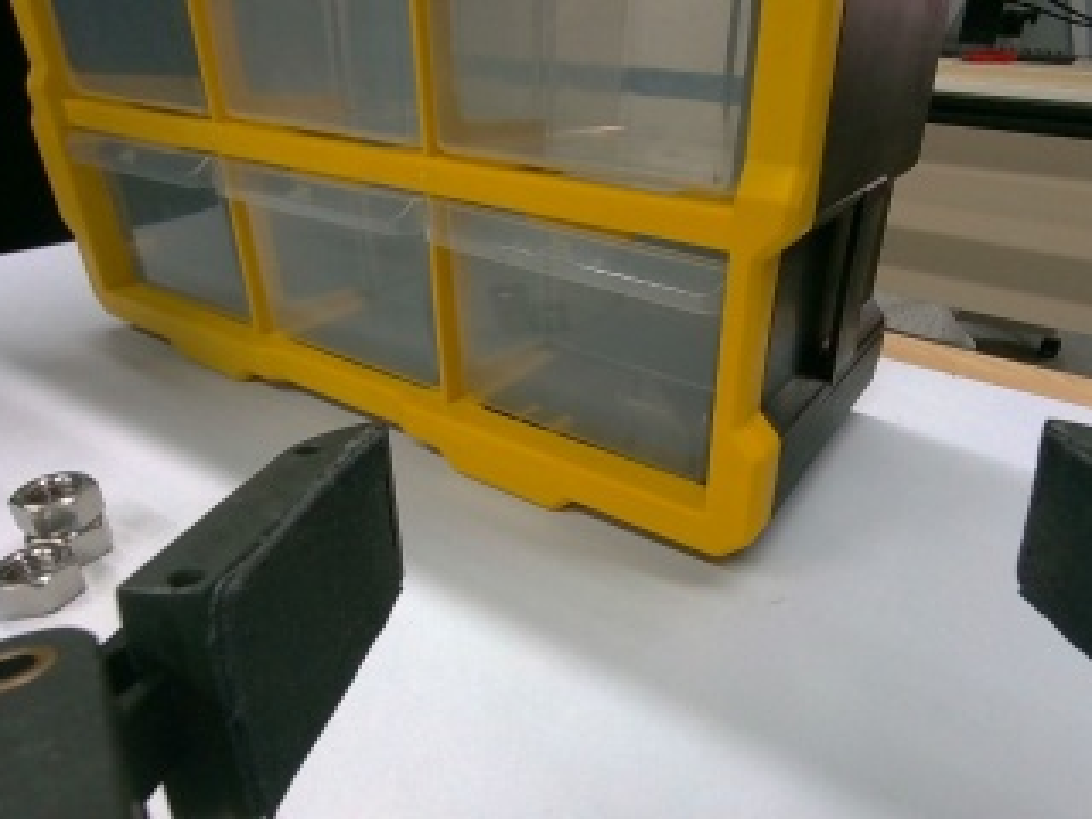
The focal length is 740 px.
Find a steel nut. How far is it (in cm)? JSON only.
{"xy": [39, 581], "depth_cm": 21.6}
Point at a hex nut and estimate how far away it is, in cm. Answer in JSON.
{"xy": [87, 540], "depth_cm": 23.8}
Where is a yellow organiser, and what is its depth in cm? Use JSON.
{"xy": [499, 216], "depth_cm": 24.1}
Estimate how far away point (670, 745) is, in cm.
18.9
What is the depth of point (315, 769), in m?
0.179
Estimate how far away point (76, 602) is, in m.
0.224
